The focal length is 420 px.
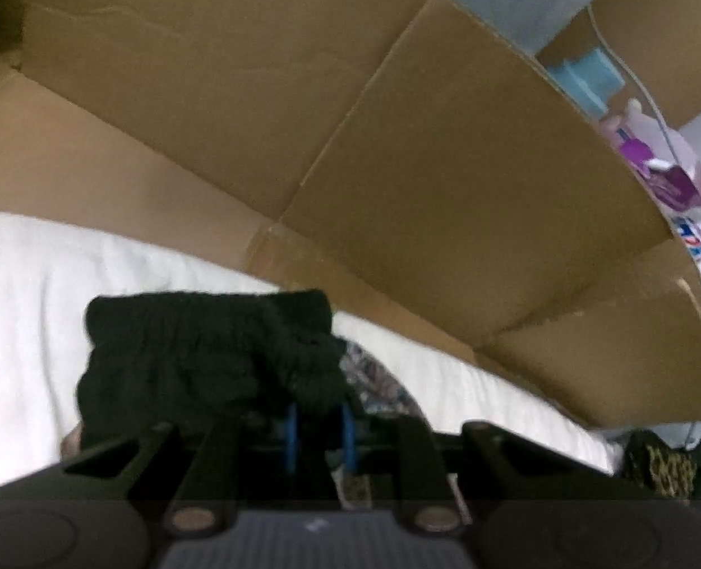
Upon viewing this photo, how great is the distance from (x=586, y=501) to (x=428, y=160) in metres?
0.222

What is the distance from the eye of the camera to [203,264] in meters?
0.258

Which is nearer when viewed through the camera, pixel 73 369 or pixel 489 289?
pixel 73 369

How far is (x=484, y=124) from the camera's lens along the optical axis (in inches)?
8.51

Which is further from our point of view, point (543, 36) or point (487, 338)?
point (487, 338)

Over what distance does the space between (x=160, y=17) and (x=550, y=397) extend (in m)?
0.476

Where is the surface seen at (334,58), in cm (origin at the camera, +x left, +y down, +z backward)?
(0.7, -13.3, -21.8)

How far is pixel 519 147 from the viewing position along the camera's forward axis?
21.7 cm

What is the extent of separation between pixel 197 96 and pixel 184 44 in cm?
4.3

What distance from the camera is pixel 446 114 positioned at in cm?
22.0

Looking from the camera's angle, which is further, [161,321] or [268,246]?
[268,246]

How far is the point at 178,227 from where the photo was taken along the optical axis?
10.98 inches

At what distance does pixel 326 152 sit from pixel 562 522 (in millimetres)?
257

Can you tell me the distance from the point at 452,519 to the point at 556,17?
11.26 inches

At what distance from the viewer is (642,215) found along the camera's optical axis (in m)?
0.211

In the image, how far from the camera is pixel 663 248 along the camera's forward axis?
0.217 m

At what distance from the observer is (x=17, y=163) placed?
231mm

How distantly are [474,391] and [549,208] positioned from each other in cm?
16.3

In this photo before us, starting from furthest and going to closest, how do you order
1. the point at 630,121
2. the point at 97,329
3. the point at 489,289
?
the point at 630,121, the point at 489,289, the point at 97,329

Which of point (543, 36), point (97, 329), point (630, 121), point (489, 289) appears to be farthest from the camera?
point (630, 121)

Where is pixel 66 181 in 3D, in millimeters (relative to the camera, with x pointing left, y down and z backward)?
(209, -78, -248)

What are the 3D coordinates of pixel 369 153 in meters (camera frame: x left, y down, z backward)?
(-0.013, -0.085, -0.260)

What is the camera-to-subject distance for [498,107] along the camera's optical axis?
206 millimetres
